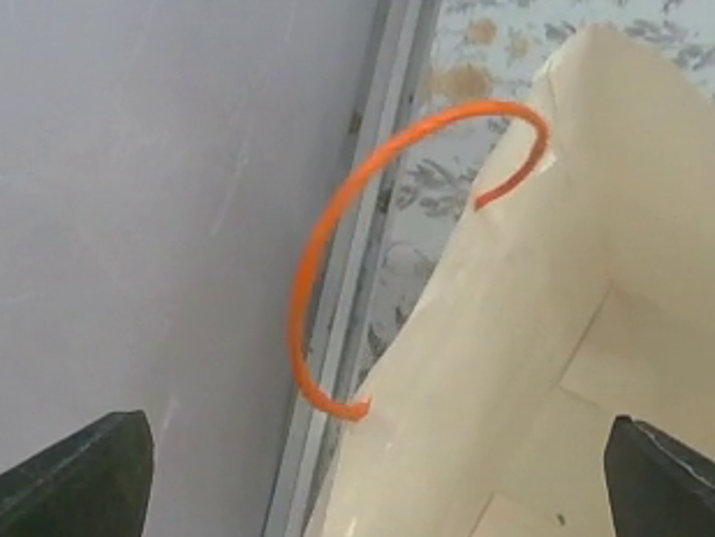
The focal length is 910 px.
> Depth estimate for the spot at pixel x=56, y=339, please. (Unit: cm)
Roughly 32.0 cm
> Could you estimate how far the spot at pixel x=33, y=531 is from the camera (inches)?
Roughly 4.0 in
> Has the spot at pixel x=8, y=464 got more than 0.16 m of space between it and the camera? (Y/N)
Y
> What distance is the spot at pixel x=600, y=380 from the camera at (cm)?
Roughly 50.7 cm
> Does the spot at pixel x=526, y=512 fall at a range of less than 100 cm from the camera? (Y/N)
Y
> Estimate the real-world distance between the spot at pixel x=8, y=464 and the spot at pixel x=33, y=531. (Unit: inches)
Roughly 8.7 in
